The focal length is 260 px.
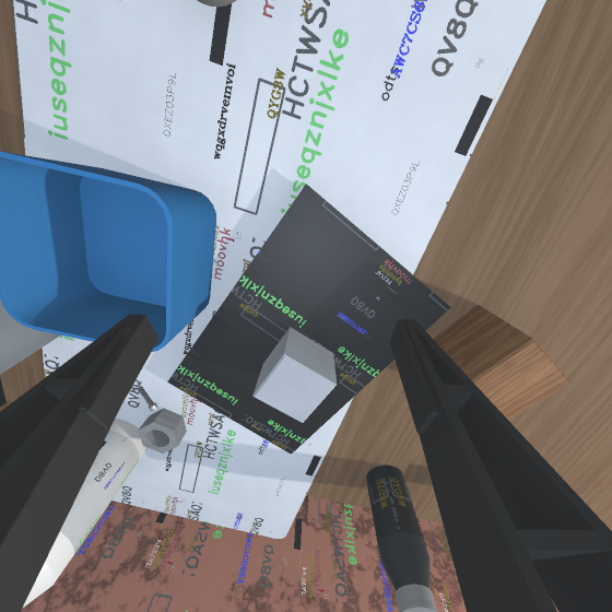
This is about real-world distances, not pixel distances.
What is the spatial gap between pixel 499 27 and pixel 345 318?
0.692 feet

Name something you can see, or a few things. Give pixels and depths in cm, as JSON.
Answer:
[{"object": "block", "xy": [296, 376], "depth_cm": 18.9}, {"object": "bolt", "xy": [148, 399], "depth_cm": 27.2}, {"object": "book", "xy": [314, 299], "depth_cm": 21.7}, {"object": "nut", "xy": [166, 424], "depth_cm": 26.9}, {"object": "bottle", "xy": [400, 539], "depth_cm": 23.7}, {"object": "bin", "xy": [101, 248], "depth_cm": 21.7}]

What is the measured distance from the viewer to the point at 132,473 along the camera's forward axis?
0.33 metres

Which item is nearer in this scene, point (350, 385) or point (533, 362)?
point (533, 362)

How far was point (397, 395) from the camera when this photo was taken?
0.27 m

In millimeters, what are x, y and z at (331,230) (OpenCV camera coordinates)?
(19, -58, 195)

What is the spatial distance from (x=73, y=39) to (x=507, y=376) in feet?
1.21

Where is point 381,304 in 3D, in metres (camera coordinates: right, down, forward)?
(0.064, -0.001, 0.216)

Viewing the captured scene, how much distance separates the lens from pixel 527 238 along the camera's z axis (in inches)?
8.05

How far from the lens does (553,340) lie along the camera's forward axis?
0.774 feet

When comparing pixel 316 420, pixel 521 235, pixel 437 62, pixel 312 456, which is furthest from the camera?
pixel 312 456

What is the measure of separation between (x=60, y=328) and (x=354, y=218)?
22.4cm

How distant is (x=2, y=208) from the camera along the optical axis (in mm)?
154

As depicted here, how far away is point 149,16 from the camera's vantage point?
163 mm

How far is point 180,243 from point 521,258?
0.26 m

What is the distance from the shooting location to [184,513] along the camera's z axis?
351 mm

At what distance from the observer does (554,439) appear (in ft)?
0.92
